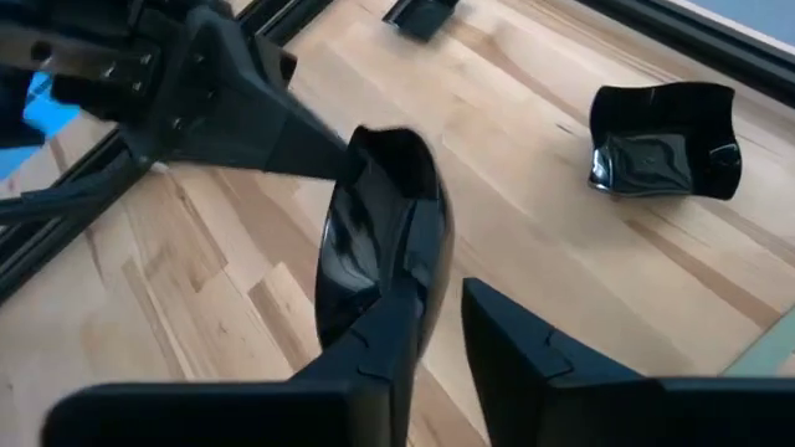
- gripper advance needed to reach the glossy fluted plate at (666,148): 207 mm
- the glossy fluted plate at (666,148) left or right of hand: Right
